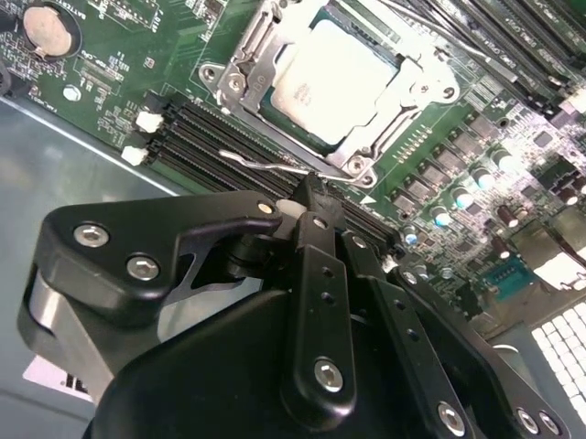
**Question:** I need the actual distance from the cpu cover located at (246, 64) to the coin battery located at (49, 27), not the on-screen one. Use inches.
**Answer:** 3 in.

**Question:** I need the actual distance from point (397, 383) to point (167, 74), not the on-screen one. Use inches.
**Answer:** 6 in.

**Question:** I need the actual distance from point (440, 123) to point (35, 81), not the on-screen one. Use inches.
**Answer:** 8 in.

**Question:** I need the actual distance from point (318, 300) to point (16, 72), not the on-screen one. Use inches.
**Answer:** 7 in.

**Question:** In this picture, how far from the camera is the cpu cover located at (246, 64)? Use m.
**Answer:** 0.16 m.

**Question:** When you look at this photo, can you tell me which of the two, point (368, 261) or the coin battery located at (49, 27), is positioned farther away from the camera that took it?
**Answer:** The coin battery located at (49, 27).

